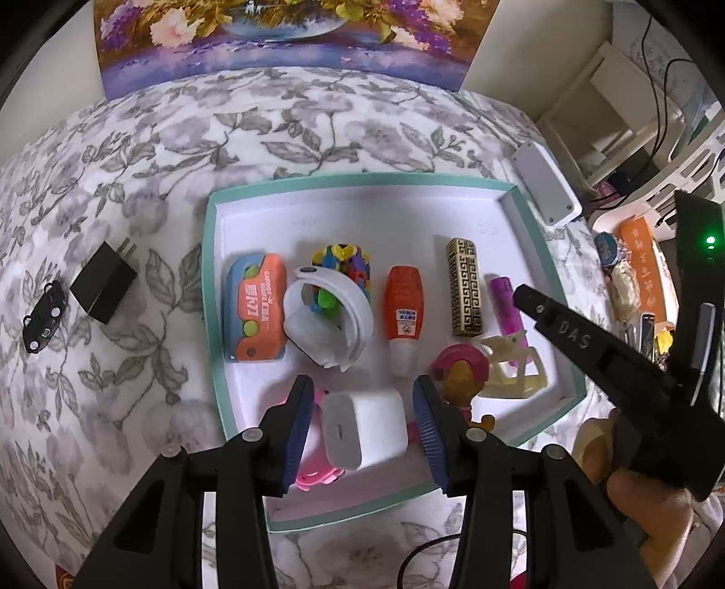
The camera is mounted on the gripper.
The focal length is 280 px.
Input: How much distance lies between the white charger block at [365, 428] and the surface at [379, 328], point to point? Reply in plain English.
Output: That's roughly 83 mm.
Input: How much distance lies between the pink toy at [317, 476] and the teal-rimmed tray at [213, 290], point to point? Reply in plain English.
Output: That's roughly 135 mm.
Input: How much distance lies between the surface at [397, 331] and the bedspread at [136, 190], point to point? Reply in plain English.
Output: That's roughly 269 mm.
Input: How much distance lies between the surface at [466, 339] and the surface at [574, 318], point to point? Reply in plain English.
Output: That's roughly 117 mm.
Input: How much distance lies between the surface at [442, 101] and the surface at [157, 261], point to point? Reply in plain English.
Output: That's roughly 404 mm.
Input: Nearer to camera: the surface at [481, 461], or the surface at [574, 318]? Reply in plain English.
Output: The surface at [481, 461], it seems.
Input: Compute the depth of the bedspread at [136, 190] in camera coordinates. Reply in plain English.
Output: About 181 mm.
Input: Report the depth value at the pink toy at [317, 476]. Reply in plain English.
Output: It's 152 mm away.
